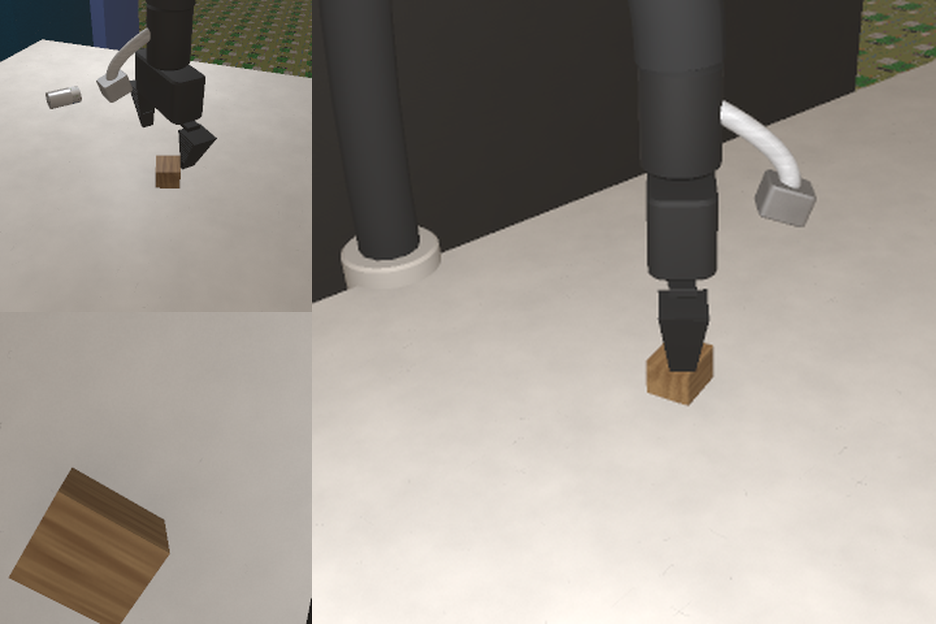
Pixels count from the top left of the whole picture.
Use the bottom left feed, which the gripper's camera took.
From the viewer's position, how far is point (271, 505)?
15.9 centimetres

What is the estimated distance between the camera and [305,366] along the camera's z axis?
146mm

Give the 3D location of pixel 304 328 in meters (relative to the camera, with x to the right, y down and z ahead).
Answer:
(0.050, -0.047, 0.143)

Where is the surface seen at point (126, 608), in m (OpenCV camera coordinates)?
(-0.010, 0.048, 0.135)

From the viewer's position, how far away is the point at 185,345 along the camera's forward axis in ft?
0.466

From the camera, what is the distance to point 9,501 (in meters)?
0.153

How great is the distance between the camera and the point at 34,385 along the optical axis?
143 millimetres

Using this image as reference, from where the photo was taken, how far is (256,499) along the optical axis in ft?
0.517

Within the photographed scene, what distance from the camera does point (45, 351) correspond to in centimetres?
14.0

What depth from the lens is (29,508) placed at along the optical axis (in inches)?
6.08

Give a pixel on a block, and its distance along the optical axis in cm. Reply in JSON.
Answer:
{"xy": [93, 550], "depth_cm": 12.9}
